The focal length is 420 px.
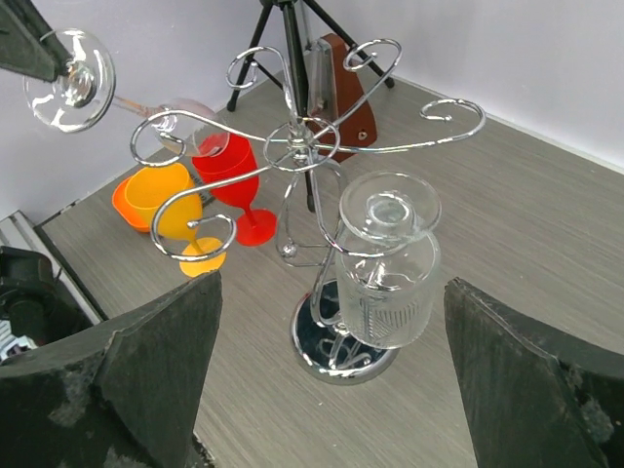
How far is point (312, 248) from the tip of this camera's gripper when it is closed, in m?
0.503

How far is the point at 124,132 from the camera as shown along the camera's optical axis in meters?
0.871

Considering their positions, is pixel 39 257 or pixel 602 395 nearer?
pixel 602 395

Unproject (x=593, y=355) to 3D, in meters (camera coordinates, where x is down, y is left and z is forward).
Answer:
(0.023, -0.053, 0.076)

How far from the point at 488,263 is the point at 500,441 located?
533mm

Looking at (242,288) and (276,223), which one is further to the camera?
(276,223)

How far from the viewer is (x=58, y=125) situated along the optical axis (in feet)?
0.963

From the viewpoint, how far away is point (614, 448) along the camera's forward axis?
0.058m

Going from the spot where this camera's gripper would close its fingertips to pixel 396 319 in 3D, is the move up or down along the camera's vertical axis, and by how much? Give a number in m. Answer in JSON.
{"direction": "down", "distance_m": 0.038}

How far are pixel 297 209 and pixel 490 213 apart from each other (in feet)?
1.012

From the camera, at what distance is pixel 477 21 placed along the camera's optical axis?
27.54 inches

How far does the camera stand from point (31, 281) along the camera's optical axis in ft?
1.731

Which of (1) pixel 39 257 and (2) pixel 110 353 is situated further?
(1) pixel 39 257

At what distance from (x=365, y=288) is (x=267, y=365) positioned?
0.337m

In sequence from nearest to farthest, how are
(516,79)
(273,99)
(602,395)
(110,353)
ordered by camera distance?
1. (602,395)
2. (110,353)
3. (516,79)
4. (273,99)

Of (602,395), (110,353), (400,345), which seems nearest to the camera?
(602,395)

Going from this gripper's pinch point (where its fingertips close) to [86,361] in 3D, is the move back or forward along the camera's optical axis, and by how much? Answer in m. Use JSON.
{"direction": "back", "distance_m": 0.074}

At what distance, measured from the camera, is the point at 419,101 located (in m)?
0.828

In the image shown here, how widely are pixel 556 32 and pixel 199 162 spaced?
564 millimetres

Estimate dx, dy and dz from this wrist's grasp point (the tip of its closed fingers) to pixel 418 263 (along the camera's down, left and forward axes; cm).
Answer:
(0.1, -5.8, 10.1)

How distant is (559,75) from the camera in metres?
0.649

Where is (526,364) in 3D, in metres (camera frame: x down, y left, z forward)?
(0.026, -0.043, 0.081)

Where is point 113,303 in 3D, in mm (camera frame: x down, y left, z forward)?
(105, 298, 652)

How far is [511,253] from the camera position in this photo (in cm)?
58.9

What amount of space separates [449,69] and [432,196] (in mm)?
673

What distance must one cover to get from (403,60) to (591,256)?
0.542 m

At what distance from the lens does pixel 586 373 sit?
6.3cm
